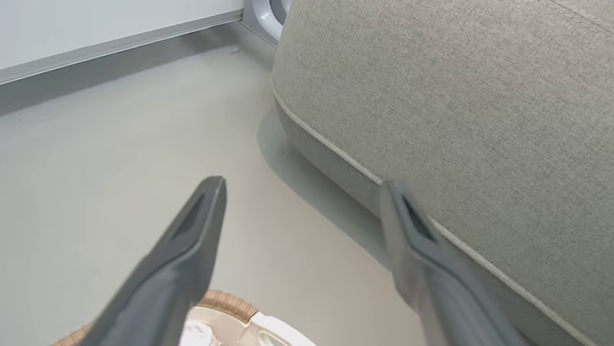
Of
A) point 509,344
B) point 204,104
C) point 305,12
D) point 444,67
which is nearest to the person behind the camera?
point 509,344

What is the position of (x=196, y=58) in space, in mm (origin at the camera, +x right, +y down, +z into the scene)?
(-191, -199, 654)

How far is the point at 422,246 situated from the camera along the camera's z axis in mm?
84

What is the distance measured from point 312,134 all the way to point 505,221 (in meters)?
0.210

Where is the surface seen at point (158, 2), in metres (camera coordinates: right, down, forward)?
(-0.209, -0.242, 0.529)

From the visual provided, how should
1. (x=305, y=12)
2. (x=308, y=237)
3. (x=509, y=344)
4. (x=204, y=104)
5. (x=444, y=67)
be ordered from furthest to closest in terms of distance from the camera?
(x=204, y=104) > (x=308, y=237) > (x=305, y=12) > (x=444, y=67) > (x=509, y=344)

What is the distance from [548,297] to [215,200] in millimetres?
361

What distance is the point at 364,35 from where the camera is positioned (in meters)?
0.343

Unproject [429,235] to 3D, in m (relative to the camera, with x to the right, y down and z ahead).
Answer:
(0.028, 0.014, 0.088)

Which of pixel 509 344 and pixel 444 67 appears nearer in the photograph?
pixel 509 344

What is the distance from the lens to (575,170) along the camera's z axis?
28.6cm

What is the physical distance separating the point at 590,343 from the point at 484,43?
0.280m

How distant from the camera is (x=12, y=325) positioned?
32.6 cm

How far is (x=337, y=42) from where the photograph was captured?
1.190 feet

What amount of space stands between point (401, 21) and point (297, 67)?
5.06 inches

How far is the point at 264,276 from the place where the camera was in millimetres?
425

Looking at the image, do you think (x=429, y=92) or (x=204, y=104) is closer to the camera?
(x=429, y=92)

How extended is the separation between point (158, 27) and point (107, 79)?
11.1cm

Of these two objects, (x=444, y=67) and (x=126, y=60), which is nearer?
(x=444, y=67)

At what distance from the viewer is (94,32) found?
484 millimetres

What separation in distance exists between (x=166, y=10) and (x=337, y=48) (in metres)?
0.318

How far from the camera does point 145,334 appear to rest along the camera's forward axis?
0.064 m

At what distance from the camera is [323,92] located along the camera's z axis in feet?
1.309
